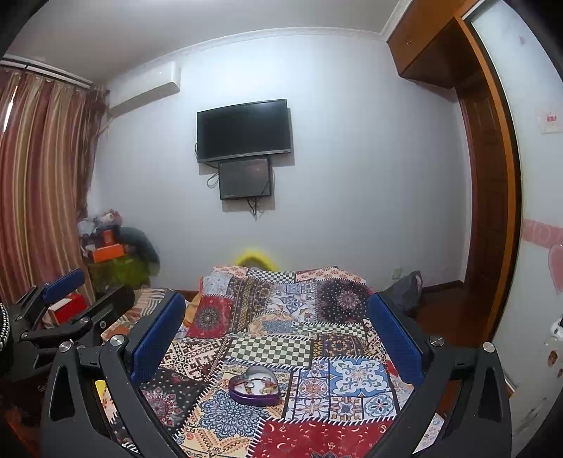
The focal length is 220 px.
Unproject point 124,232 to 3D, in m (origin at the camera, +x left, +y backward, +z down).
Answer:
(1.258, -1.517, -0.007)

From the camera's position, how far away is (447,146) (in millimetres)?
1409

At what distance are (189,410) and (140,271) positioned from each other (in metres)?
1.70

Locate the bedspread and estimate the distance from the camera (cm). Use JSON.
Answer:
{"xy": [282, 317], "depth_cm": 74.4}

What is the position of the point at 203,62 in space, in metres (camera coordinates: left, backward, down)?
(0.652, -1.477, -1.574)

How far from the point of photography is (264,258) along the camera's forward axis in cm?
173.9

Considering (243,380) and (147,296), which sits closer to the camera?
(243,380)

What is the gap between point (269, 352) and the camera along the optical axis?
49.1 centimetres

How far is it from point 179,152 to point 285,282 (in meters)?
1.41

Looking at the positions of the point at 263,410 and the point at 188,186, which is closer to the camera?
the point at 263,410

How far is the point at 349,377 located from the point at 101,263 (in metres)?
1.85

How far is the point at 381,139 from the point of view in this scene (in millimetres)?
1484

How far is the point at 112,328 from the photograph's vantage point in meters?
0.78

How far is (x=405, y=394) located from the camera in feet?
0.93

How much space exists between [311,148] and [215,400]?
1.62m

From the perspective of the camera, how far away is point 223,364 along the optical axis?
0.45m

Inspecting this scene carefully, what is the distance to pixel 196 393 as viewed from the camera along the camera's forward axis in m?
0.35

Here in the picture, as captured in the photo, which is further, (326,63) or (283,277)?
(326,63)
